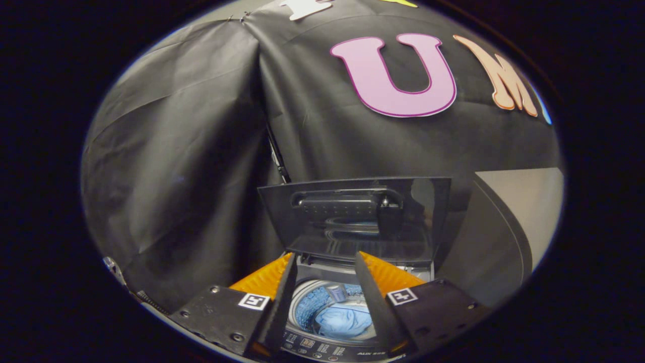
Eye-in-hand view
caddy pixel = caddy not visible
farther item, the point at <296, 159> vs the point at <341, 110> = the point at <296, 159>
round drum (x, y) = <308, 307>
